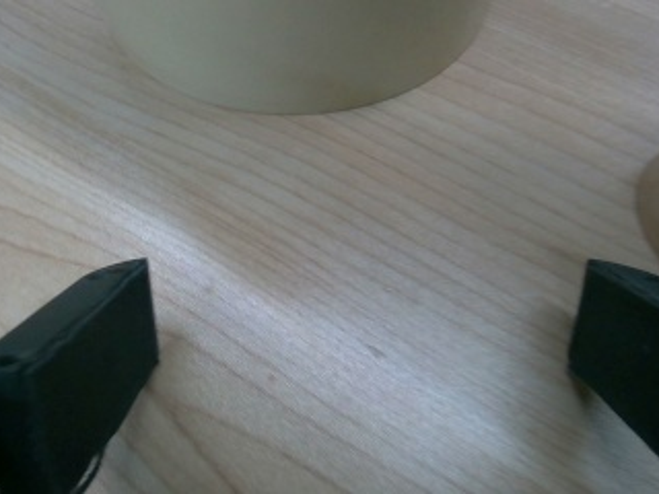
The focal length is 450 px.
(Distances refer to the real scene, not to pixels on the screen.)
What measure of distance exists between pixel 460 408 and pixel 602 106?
10.0cm

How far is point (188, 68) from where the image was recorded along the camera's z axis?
0.12m

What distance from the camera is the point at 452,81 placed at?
0.14 metres

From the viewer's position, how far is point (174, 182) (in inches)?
4.71

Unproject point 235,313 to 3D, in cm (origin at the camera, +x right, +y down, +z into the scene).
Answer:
(-2.2, 1.6, 10.4)

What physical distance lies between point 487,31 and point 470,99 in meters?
0.03

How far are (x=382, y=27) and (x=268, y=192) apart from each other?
1.96 inches

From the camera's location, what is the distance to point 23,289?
0.11 metres

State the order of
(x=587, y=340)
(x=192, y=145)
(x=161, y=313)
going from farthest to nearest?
(x=192, y=145) → (x=161, y=313) → (x=587, y=340)

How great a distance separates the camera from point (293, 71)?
0.12 metres

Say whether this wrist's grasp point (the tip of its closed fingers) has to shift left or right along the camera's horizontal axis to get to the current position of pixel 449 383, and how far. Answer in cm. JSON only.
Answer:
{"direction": "right", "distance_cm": 1.9}

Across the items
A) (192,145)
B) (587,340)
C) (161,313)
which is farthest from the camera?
(192,145)

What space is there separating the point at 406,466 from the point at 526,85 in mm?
113

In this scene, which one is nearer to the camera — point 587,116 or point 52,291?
point 52,291

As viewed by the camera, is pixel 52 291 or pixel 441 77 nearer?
pixel 52 291

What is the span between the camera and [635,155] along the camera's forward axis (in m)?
0.12

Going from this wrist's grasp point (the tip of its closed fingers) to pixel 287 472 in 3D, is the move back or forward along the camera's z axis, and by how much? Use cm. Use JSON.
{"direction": "back", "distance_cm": 2.3}

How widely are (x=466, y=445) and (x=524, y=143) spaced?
0.08m

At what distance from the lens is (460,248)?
11.2 centimetres

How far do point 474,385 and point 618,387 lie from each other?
0.03 meters

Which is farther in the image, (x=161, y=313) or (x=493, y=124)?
(x=493, y=124)

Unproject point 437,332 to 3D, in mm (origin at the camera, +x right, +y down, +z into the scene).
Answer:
(25, 20, 103)

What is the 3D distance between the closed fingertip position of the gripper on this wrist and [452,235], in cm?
2.5

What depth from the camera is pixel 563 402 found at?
96mm

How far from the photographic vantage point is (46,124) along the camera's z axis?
0.419 feet

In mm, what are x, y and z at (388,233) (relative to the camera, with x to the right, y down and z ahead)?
(15, -3, 113)

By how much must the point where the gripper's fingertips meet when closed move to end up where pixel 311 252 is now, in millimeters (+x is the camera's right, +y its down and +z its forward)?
(-12, -5, -1)
